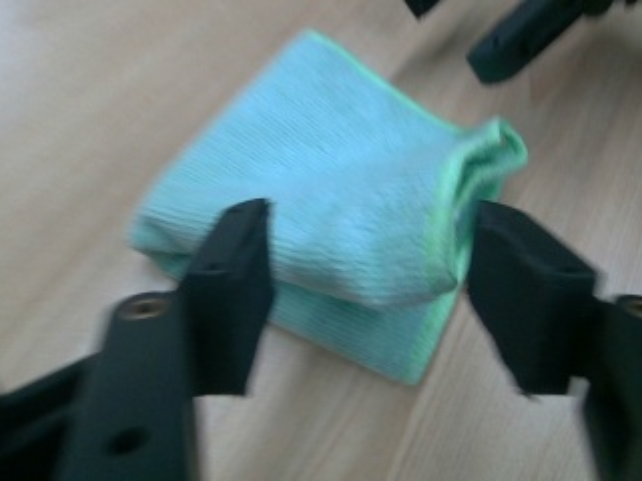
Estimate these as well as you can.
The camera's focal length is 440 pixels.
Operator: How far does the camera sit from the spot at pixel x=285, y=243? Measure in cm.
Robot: Around 15.2 cm.
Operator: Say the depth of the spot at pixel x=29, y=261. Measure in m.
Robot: Around 0.174 m.
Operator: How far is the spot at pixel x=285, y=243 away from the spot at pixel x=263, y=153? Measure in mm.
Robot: Around 58 mm.
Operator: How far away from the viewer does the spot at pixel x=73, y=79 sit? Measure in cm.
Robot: Around 20.9 cm.
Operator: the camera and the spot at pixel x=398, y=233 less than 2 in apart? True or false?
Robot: False.
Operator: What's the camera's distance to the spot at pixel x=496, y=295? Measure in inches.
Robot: Around 3.6 in.
